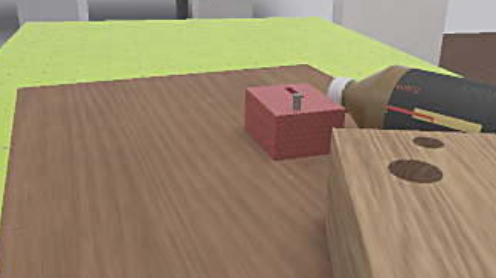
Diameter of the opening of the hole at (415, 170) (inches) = 1.0
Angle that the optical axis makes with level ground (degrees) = 23
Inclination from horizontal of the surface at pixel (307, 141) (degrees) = 90
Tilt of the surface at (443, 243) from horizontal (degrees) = 0
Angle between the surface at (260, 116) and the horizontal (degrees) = 90
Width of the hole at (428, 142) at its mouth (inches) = 0.6
